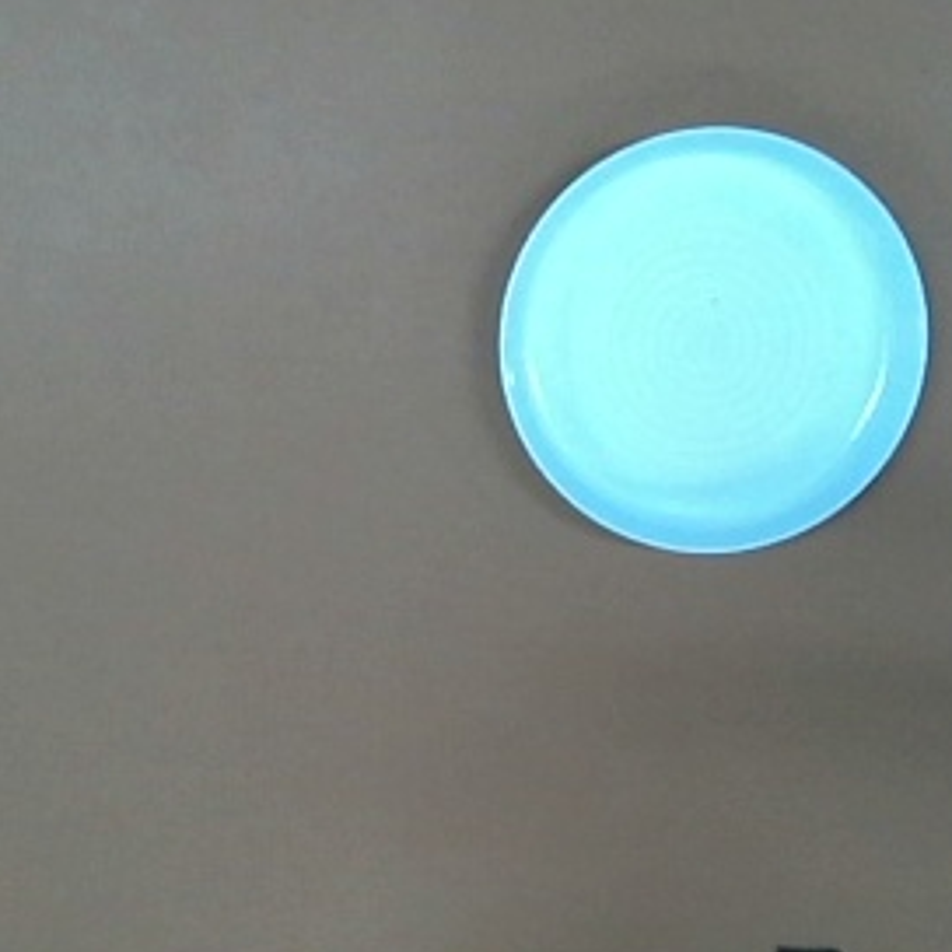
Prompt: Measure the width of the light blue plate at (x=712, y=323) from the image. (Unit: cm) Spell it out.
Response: eighteen centimetres

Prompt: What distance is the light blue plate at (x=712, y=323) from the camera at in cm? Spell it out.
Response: sixty centimetres

